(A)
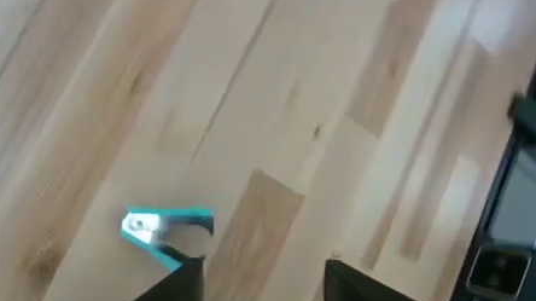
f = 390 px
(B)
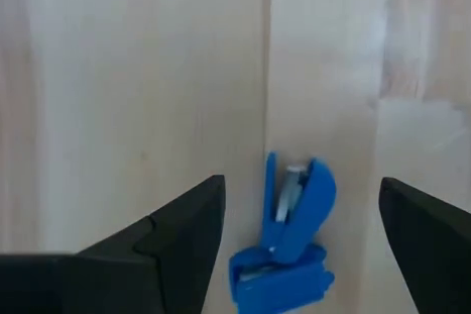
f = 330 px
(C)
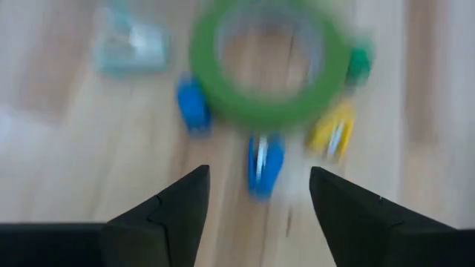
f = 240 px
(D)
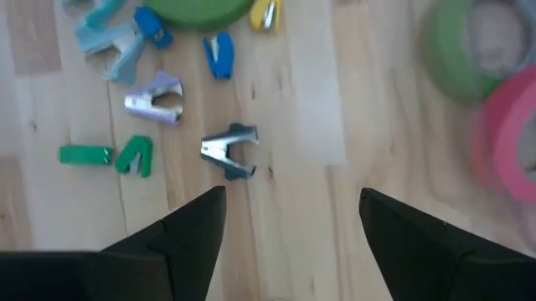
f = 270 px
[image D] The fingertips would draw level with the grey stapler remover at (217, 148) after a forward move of 134 mm.
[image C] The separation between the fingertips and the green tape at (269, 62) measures 125 mm.
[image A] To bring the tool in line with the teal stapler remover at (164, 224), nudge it left.
